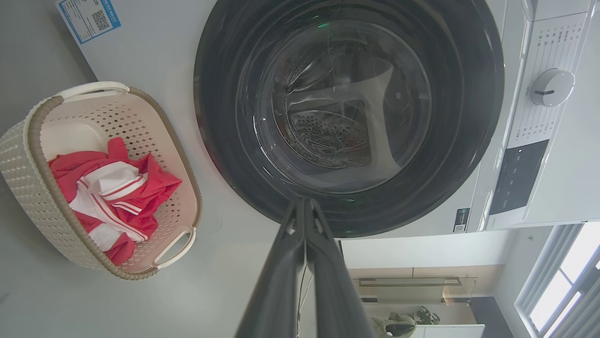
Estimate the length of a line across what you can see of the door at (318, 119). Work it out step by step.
True size ≈ 43.8 cm
Opposite edges: (197, 119), (498, 119)
Size in the image = 498 − 197 = 301 px
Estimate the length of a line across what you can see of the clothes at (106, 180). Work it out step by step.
True size ≈ 17.6 cm
Opposite edges: (77, 152), (155, 229)
Size in the image = √((155 − 77)² + (229 − 152)²) = 110 px
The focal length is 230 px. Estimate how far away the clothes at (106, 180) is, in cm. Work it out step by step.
Distance from the camera = focal length × true size / size in the image = 230 × 17.6 / 110 = 36.8 cm
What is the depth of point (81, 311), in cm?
34.3
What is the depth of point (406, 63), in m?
0.337
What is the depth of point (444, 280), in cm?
279.5
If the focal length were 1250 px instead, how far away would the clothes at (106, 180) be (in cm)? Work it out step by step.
Distance from the camera = focal length × true size / size in the image = 1250 × 17.6 / 110 = 200.0 cm
